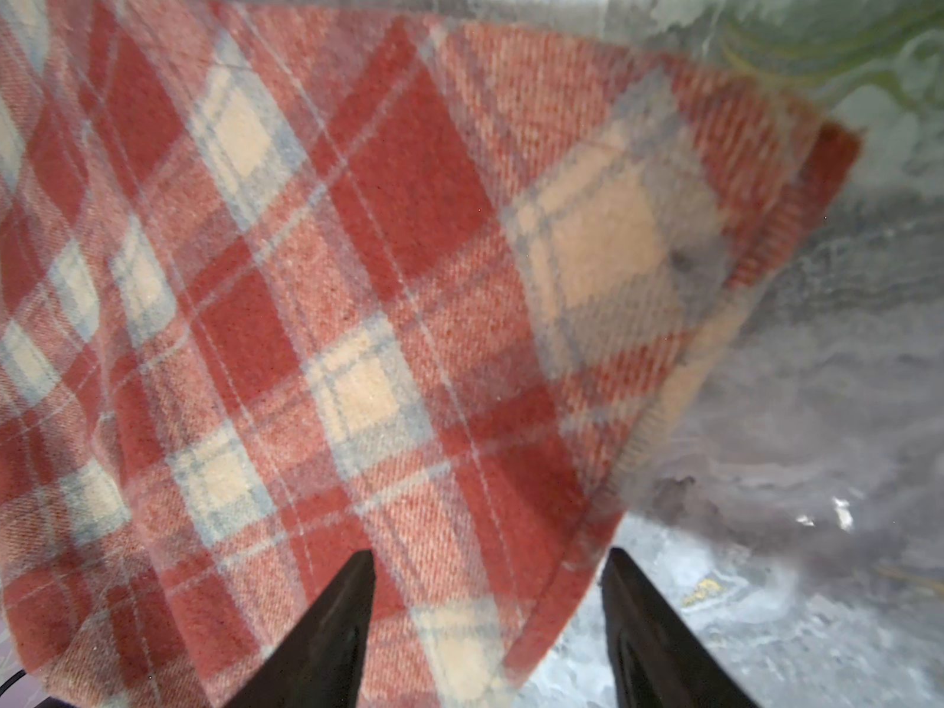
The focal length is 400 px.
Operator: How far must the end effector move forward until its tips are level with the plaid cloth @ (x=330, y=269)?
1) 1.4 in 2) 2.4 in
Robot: 2) 2.4 in
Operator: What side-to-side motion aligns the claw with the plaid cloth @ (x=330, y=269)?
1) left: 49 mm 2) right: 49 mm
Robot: 1) left: 49 mm
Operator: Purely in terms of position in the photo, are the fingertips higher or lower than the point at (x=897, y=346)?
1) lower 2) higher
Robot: 1) lower
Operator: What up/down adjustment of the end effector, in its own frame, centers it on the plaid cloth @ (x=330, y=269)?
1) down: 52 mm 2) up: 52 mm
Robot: 2) up: 52 mm
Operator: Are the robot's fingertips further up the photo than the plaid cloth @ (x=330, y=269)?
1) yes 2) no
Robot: 2) no
